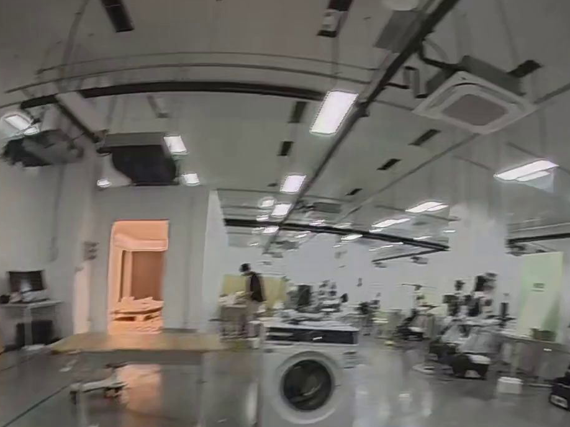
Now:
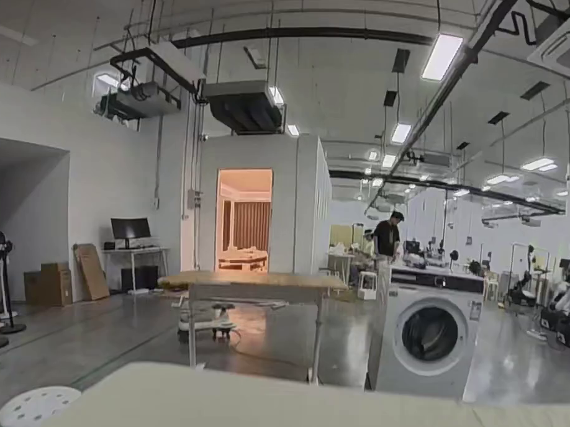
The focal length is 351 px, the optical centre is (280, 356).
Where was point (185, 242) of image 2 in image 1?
[79, 296]
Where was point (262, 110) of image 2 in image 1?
[160, 163]
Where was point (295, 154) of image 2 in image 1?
[190, 206]
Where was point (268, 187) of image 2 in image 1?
[164, 236]
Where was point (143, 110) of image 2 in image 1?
[46, 157]
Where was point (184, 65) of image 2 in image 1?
[89, 115]
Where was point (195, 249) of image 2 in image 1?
[89, 303]
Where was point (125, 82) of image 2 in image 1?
[32, 127]
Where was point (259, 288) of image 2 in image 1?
[143, 353]
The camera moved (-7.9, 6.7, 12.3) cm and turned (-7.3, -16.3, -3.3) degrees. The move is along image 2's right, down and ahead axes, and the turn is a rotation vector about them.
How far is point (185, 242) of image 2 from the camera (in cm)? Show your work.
Same point in image 1: (79, 296)
Lens distortion: too large to triangulate
Estimated depth ≈ 631.3 cm
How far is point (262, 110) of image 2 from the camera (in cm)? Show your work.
Same point in image 1: (160, 163)
Lens distortion: too large to triangulate
Estimated depth ≈ 479.9 cm
